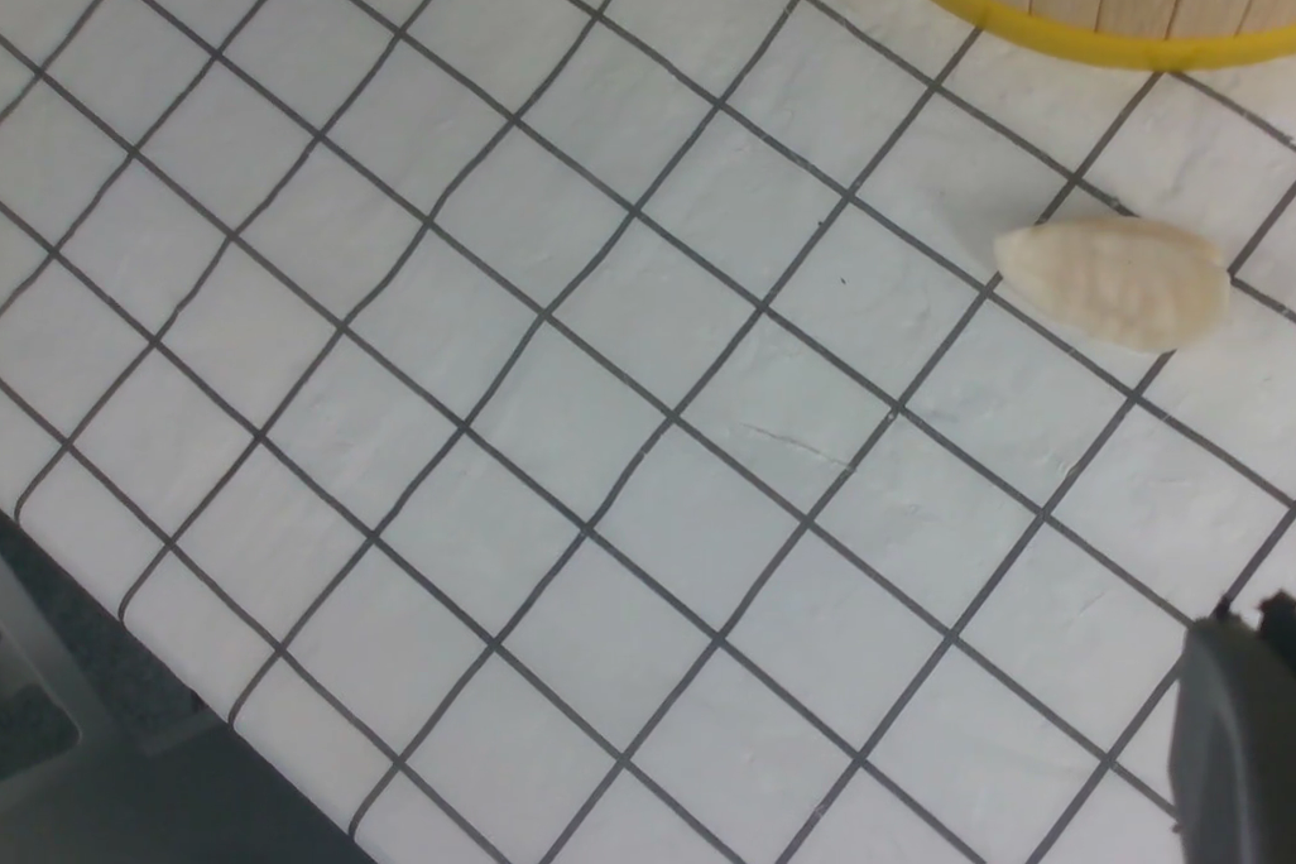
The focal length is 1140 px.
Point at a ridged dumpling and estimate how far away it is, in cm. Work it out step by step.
Location: (1112, 281)
Edge pixels: (996, 261), (1228, 299)
Size in pixels = sqrt((1228 - 996)^2 + (299 - 261)^2) = 235 px
True size ≈ 5.9 cm
Depth = focal length * true size / size in pixels = 1140 * 5.9 / 235 = 28.6 cm
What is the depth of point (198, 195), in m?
0.36
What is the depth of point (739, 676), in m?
0.31
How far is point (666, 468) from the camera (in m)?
0.32
